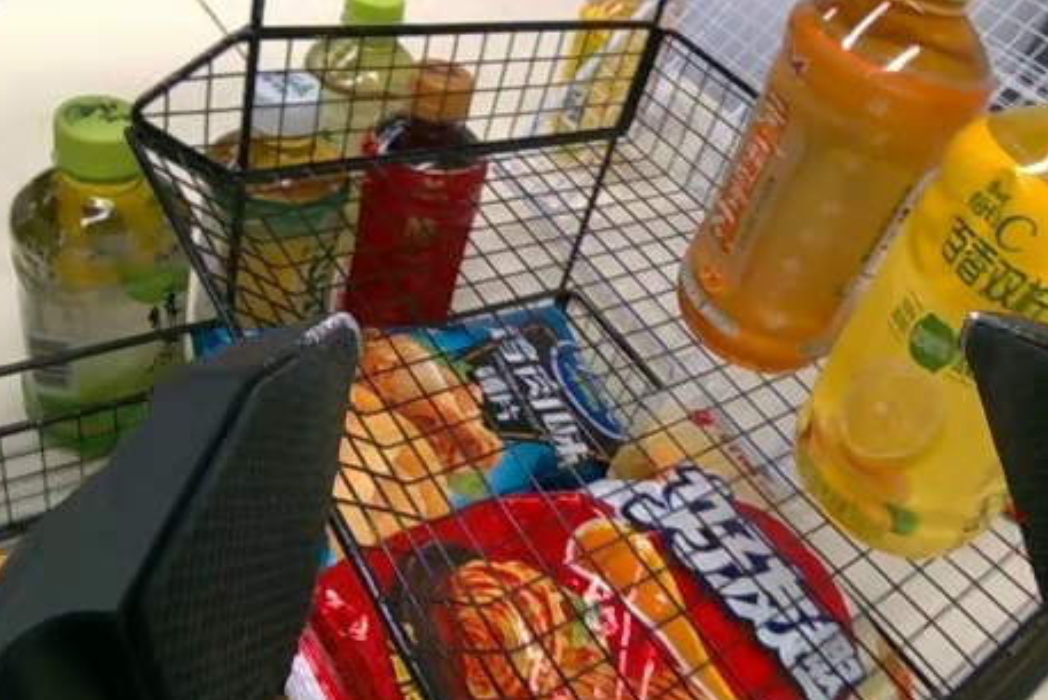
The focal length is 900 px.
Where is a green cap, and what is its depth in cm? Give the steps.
Position in the image: (92, 122)
Edge pixels: (96, 97), (96, 180)
Span in pixels = 180 - 97 = 83 px
Actual span ≈ 2.9 cm
Depth = focal length · actual span / span in pixels = 900 · 2.9 / 83 = 31.4 cm
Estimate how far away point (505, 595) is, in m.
0.284
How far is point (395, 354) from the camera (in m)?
0.341
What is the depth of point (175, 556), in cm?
5.9
